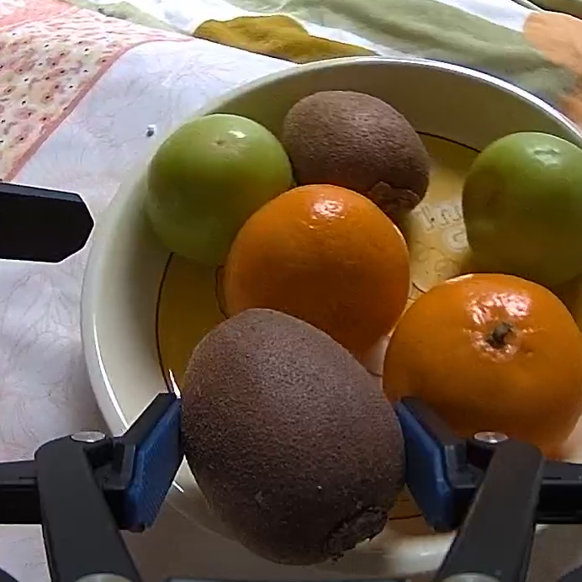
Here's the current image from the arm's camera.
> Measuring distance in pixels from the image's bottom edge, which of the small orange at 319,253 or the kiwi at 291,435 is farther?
the small orange
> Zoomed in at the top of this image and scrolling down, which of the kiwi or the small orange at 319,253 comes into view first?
the small orange
